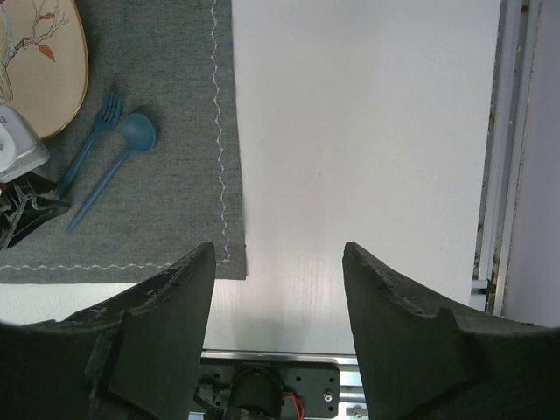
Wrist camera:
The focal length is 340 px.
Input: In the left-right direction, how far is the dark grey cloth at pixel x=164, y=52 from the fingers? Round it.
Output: left: 5 inches
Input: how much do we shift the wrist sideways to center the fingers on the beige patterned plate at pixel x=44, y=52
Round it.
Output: left: 10 inches
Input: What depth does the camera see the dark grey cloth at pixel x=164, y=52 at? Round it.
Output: 14 inches
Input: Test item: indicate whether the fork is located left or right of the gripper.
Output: left
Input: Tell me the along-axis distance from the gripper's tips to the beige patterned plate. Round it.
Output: 11 inches
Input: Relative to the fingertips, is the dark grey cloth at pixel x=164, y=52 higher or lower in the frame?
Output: higher
